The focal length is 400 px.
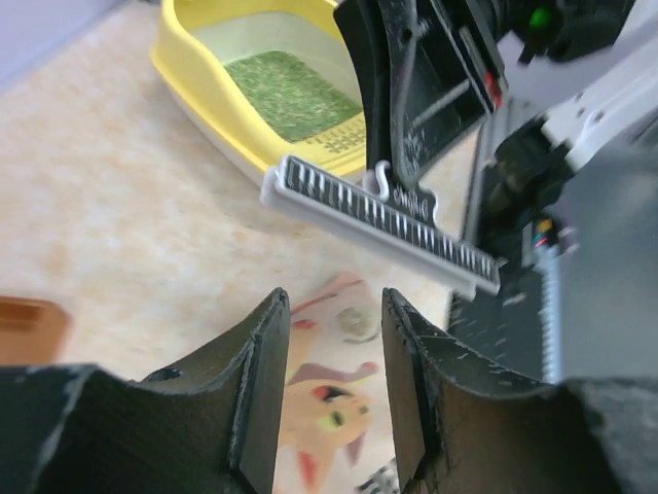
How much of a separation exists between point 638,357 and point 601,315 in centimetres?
6.1

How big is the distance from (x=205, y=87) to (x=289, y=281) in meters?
0.26

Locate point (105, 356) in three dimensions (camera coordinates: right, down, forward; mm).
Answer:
(-232, 111, 404)

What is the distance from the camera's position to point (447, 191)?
1.983ft

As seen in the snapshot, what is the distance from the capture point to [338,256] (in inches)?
20.16

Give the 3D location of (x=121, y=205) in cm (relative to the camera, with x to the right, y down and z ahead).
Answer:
(-27.0, -5.4, 50.7)

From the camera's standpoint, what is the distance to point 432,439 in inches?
2.78

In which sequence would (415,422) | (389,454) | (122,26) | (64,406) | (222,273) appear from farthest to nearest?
(122,26)
(222,273)
(389,454)
(415,422)
(64,406)

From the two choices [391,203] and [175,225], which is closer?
[391,203]

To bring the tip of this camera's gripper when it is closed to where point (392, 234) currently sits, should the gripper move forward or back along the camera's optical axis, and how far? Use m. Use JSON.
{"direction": "forward", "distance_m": 0.035}

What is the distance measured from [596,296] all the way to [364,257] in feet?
1.04

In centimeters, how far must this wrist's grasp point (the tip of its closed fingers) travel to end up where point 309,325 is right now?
24.7

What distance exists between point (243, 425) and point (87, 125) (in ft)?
2.10

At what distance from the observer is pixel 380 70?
0.22 meters

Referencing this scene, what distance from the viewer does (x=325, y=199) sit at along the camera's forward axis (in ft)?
0.54

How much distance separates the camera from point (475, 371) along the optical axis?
7.9 centimetres

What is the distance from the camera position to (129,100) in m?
0.61

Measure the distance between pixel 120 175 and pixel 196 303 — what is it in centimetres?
22.2

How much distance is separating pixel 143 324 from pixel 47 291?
113 mm

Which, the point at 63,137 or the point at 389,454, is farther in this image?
the point at 63,137

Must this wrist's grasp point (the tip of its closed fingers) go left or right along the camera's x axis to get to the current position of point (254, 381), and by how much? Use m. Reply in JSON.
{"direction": "left", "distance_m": 0.017}

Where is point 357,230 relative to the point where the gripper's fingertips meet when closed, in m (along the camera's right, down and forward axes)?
(0.009, -0.027, 0.026)

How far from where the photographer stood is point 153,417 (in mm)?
44

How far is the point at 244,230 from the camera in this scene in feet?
1.69

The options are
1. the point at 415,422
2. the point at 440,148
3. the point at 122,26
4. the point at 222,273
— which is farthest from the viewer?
the point at 122,26

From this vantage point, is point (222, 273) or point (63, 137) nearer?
point (222, 273)

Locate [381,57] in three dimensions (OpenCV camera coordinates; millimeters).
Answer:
(26, -105, 221)
